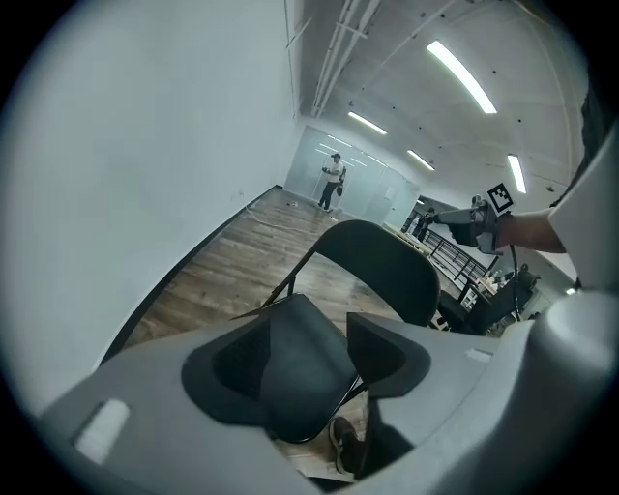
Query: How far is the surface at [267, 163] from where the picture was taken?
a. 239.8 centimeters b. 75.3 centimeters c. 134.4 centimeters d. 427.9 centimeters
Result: a. 239.8 centimeters
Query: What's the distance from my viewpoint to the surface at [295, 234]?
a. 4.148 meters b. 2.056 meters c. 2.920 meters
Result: b. 2.056 meters
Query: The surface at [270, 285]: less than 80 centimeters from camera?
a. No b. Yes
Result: a. No
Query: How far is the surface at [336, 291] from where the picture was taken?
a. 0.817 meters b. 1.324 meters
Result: b. 1.324 meters
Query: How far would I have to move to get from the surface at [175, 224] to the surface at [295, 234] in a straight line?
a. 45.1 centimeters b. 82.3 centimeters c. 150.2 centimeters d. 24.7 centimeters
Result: c. 150.2 centimeters
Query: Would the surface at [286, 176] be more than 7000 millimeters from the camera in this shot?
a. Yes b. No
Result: b. No
